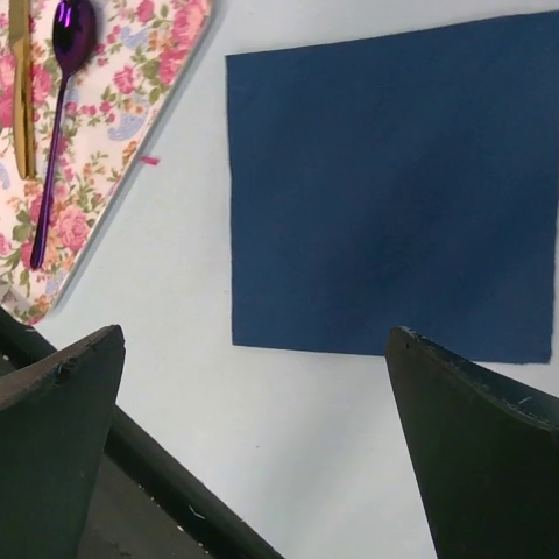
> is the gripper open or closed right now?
it's open
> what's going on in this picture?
a gripper with two dark fingers is over a white surface with a flat navy cloth square on it, next to a floral-patterned tray or mat holding a purple spoon and a gold utensil.
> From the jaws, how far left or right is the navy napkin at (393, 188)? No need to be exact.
right: 9 cm
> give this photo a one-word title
tabletop
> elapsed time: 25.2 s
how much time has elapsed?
25.2 seconds
